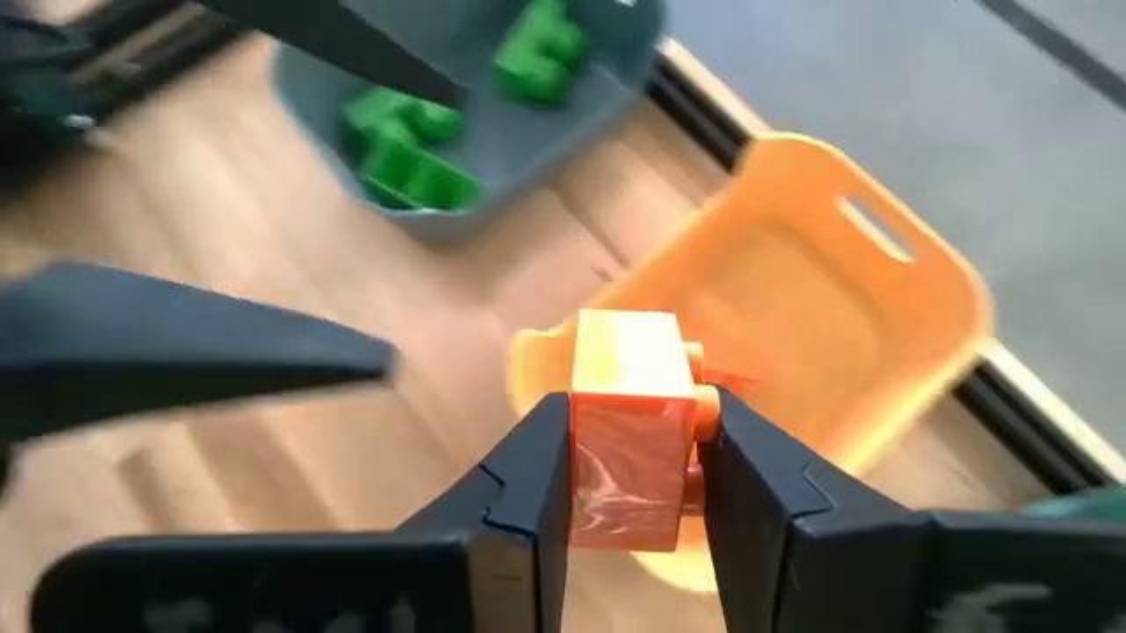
I need the red-orange block located at x=630, y=378 at the teal bin located at x=336, y=90. Do I move it left or right in the picture? Answer: left
Against the red-orange block located at x=630, y=378, is the teal bin located at x=336, y=90 down or up in the picture? Answer: up
With respect to the camera, is the teal bin located at x=336, y=90 moved farther or closer when it's brought to the red-orange block located at x=630, y=378? Answer: closer
Does the red-orange block located at x=630, y=378 have a width smaller than 3.6 cm? Answer: yes
